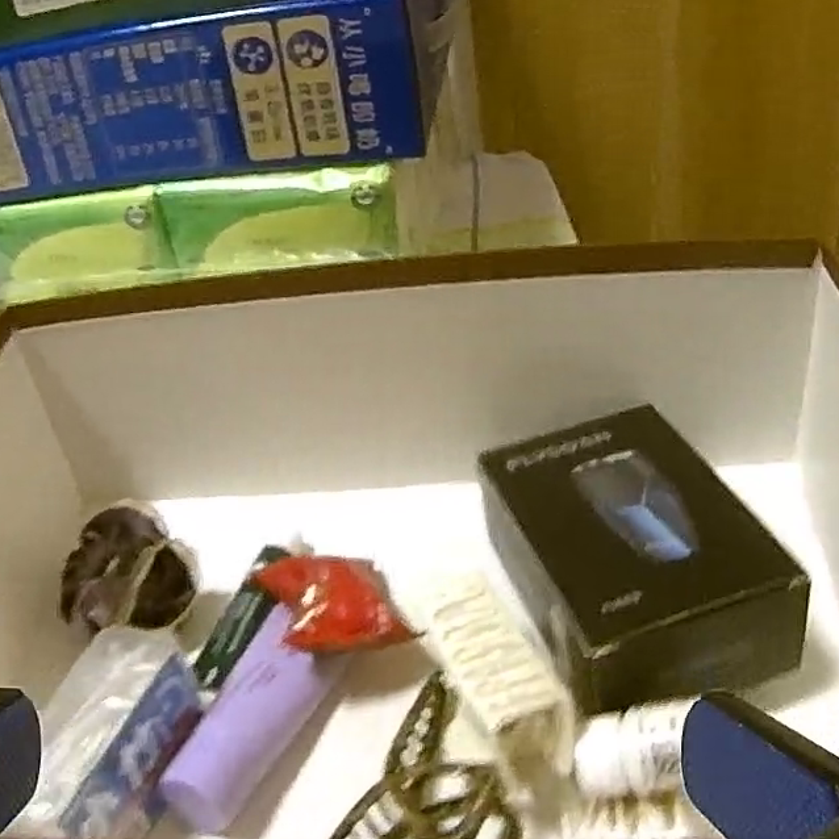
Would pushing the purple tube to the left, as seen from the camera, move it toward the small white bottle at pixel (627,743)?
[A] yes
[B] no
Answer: [B] no
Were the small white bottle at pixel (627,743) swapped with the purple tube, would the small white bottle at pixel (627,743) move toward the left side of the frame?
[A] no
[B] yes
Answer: [B] yes
